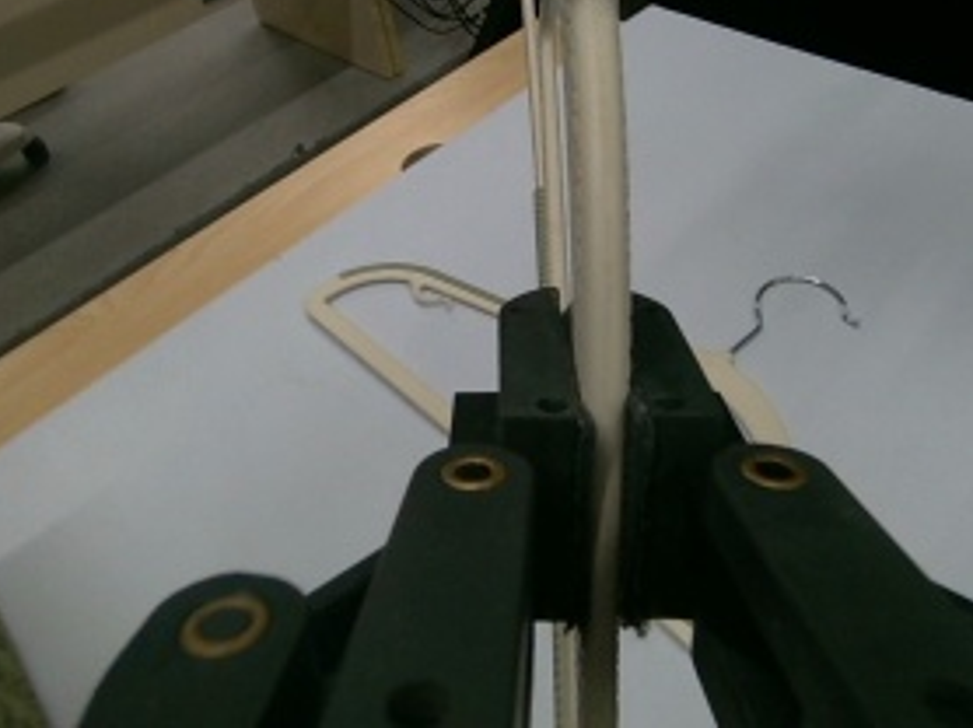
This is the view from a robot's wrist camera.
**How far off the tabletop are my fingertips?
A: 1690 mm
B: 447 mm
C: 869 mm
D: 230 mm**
D

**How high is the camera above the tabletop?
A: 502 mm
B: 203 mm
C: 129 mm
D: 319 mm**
D

